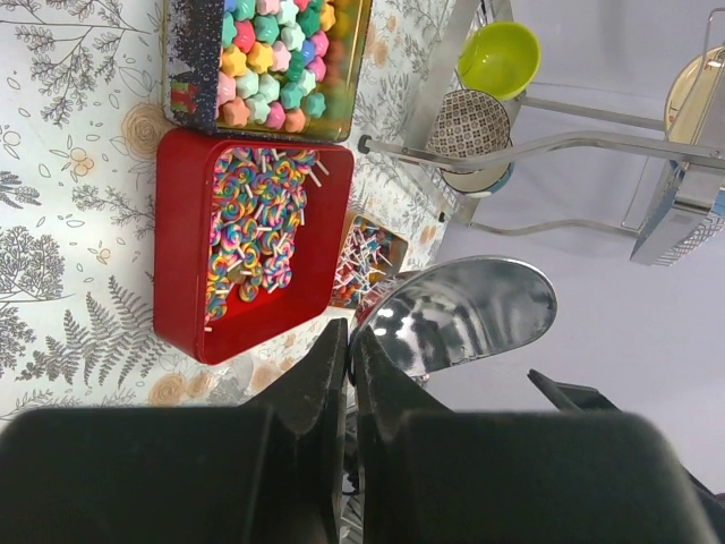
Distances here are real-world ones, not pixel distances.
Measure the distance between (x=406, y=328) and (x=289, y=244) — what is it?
0.318 meters

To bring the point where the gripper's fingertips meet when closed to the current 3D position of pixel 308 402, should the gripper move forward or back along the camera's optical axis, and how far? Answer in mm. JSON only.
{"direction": "back", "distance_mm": 70}

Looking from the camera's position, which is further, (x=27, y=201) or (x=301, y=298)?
(x=301, y=298)

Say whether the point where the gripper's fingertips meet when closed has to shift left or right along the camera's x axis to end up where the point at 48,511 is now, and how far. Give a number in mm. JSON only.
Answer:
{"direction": "left", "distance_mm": 19}

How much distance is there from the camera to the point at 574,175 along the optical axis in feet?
2.888

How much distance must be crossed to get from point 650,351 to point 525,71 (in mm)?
558

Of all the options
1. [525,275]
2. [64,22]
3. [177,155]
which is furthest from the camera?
[177,155]

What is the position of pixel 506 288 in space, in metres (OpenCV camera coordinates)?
(0.057, 0.005, 0.165)

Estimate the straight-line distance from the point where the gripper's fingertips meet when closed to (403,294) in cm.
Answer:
2.7

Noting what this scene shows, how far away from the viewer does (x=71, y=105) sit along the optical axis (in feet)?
0.875

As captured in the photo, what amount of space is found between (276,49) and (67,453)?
391 mm

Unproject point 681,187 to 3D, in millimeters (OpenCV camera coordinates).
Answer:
(318, -86, 426)

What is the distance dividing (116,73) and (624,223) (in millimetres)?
871

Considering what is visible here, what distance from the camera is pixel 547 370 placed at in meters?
0.887

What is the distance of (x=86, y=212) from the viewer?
0.973 feet

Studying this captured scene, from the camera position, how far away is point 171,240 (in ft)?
1.103

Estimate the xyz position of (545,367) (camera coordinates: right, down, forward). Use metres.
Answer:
(0.386, 0.184, 0.890)

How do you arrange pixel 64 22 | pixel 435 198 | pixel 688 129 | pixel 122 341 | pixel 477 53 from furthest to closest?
pixel 435 198
pixel 477 53
pixel 688 129
pixel 122 341
pixel 64 22

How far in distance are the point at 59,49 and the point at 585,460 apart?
32.2 centimetres

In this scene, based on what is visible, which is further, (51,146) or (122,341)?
(122,341)

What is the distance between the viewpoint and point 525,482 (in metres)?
0.030

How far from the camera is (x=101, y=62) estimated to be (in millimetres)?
272

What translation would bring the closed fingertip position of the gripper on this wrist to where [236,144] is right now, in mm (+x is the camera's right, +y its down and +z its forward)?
(-82, -111, 164)

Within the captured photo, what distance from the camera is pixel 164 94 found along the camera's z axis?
311 mm

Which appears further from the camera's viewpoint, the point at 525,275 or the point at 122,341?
the point at 122,341

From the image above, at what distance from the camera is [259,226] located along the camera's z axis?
437 millimetres

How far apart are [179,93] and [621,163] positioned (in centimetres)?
84.0
